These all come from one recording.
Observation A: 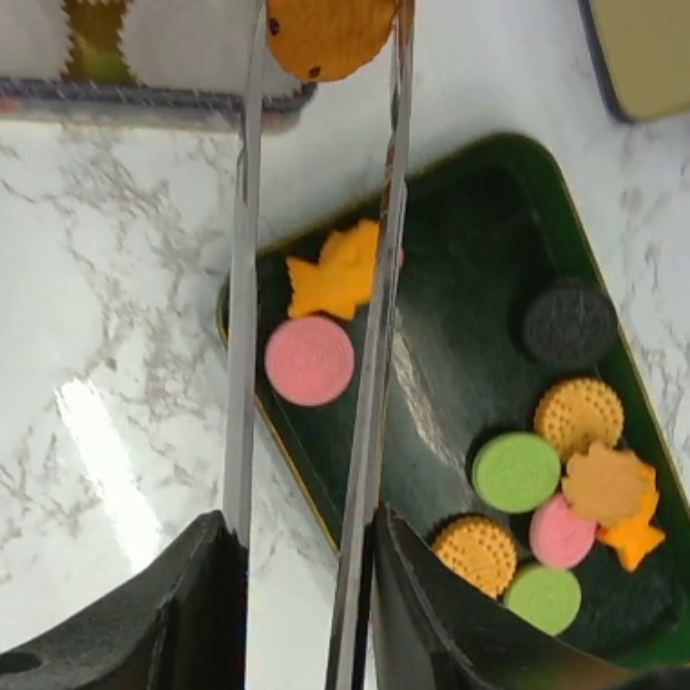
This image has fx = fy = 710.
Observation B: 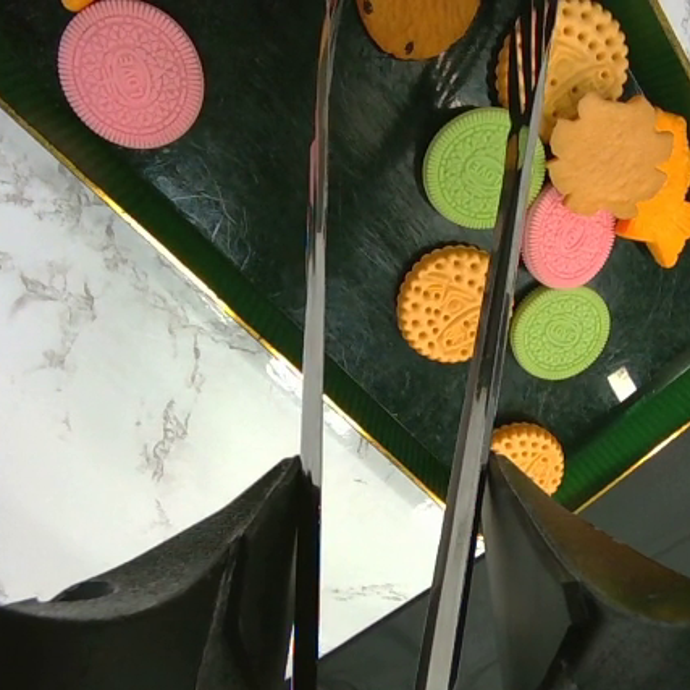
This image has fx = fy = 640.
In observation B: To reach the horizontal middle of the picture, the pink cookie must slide right.
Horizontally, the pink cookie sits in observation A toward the right.
